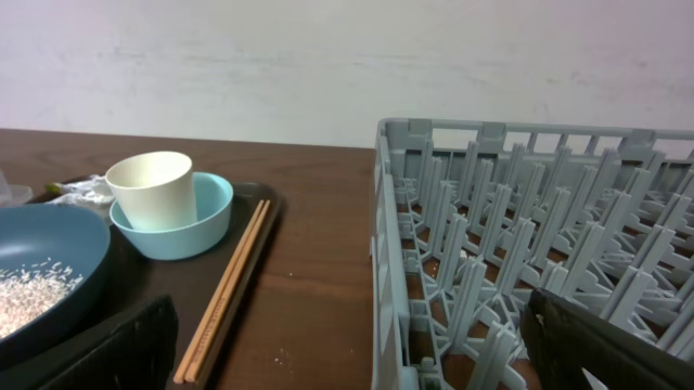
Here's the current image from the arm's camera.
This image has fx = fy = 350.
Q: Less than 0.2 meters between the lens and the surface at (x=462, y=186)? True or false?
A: False
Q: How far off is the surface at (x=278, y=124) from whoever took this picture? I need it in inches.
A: Close to 24.3 inches.
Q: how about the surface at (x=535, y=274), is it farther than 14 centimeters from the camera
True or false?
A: True
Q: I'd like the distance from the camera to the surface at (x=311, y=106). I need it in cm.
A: Approximately 59.7 centimeters.
